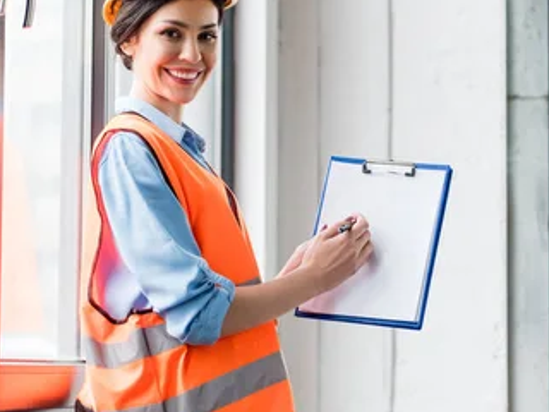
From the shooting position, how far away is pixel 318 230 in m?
2.02

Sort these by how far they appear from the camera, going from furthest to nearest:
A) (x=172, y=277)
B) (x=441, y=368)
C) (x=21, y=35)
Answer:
(x=441, y=368)
(x=21, y=35)
(x=172, y=277)

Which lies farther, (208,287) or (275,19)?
(275,19)

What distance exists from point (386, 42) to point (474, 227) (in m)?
0.46

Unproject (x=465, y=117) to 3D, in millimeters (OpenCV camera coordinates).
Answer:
(418, -193, 3091)

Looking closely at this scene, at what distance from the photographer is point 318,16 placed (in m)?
3.20

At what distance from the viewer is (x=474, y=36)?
3.11 metres

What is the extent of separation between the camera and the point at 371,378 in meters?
3.10

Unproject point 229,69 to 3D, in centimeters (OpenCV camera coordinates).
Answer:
(-10, -30, 309)

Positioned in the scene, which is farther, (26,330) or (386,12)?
(386,12)

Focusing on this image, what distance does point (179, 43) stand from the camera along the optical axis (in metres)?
1.96

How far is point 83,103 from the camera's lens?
90.2 inches

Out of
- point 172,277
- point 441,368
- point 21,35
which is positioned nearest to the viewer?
point 172,277

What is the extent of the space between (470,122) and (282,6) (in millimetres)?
509

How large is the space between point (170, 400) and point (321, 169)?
1404 mm

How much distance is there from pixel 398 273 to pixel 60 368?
0.52 meters

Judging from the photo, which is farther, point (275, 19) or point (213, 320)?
point (275, 19)

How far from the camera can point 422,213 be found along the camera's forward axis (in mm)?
2026

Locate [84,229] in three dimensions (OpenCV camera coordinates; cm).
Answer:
(-27, 3, 201)

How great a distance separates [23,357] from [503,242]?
131 centimetres

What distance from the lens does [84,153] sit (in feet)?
7.47

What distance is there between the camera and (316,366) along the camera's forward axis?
3.13m

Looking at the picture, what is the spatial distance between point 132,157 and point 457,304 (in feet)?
4.61
